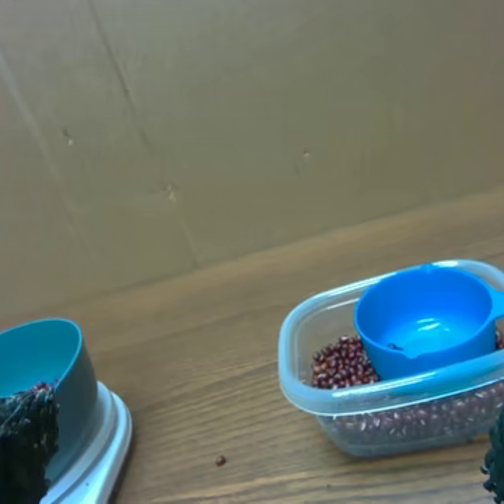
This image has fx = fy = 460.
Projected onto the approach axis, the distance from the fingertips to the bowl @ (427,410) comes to 12.5 centimeters.
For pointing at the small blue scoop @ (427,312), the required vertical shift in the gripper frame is down.
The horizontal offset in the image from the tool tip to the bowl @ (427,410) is 8.4 centimeters right.
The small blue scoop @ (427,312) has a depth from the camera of 33.0 centimeters.
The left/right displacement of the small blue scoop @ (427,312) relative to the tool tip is 10.7 centimeters right.
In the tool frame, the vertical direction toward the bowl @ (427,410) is down.
